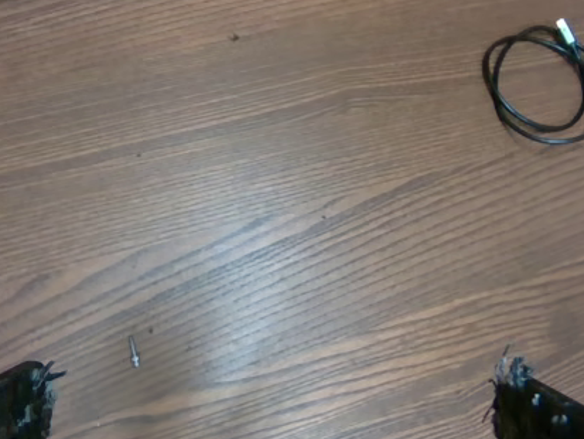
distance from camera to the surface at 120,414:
34.3 centimeters
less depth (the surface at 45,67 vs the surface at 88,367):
the surface at 88,367
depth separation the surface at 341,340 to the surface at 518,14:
13.2 centimeters
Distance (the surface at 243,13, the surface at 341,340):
32.5 centimeters
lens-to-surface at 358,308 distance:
40.0 centimeters
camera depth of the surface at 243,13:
45.6 centimeters
